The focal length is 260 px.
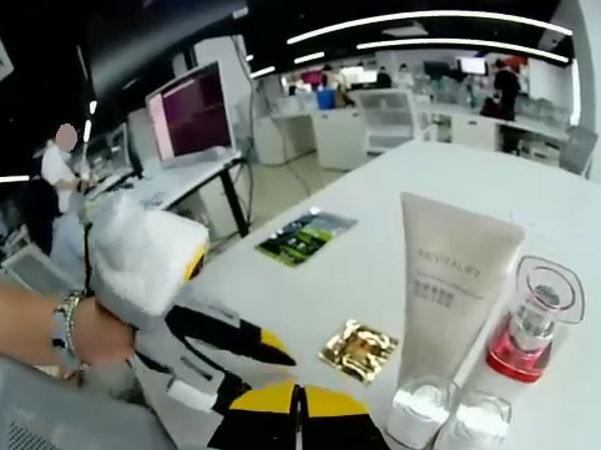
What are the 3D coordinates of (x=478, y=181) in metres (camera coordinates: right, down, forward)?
(0.460, -0.131, 0.573)

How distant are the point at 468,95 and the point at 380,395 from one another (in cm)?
346.1

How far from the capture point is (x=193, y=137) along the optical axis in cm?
63.3

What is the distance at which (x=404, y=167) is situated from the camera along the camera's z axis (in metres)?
0.717

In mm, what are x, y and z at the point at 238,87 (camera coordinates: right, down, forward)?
(-941, -2171, 3653)

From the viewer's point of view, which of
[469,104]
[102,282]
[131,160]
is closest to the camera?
[102,282]

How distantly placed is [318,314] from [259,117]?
12.103 ft

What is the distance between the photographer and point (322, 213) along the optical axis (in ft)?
1.749

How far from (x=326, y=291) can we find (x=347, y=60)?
17.415ft

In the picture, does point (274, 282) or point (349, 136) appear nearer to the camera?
point (274, 282)

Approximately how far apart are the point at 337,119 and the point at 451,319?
2856 millimetres

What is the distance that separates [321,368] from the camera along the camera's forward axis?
23.7 cm

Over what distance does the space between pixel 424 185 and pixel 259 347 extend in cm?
54.2

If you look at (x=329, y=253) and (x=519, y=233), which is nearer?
(x=519, y=233)

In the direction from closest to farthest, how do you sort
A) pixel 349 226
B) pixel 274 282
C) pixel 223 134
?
pixel 274 282, pixel 349 226, pixel 223 134

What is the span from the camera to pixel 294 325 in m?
0.296

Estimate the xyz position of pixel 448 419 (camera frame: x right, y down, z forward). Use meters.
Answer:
(0.067, 0.083, 0.079)

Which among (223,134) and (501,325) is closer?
(501,325)

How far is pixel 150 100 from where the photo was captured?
65.3 cm

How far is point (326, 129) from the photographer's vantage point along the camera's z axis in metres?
2.853

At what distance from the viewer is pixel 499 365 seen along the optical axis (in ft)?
0.284

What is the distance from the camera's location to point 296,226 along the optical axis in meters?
0.510

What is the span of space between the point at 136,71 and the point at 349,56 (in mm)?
4980
